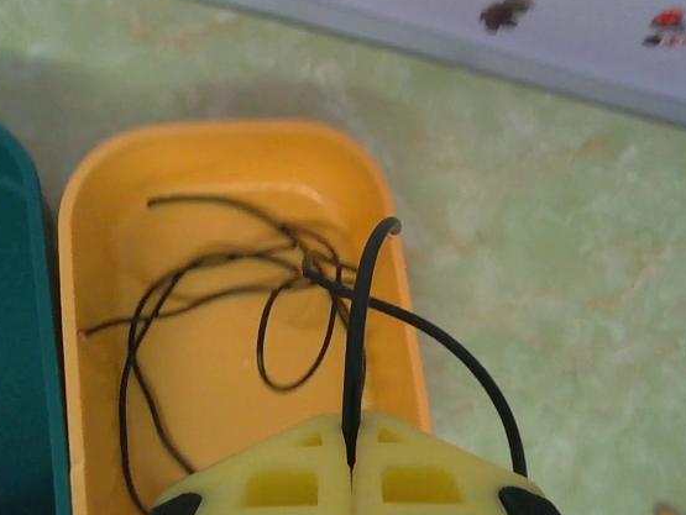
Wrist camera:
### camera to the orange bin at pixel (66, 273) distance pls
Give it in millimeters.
215 millimeters.

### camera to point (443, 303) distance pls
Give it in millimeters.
328 millimeters.

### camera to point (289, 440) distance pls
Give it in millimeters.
79 millimeters.

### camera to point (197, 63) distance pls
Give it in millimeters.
316 millimeters.

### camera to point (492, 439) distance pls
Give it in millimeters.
320 millimeters.

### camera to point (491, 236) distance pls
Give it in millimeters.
347 millimeters.

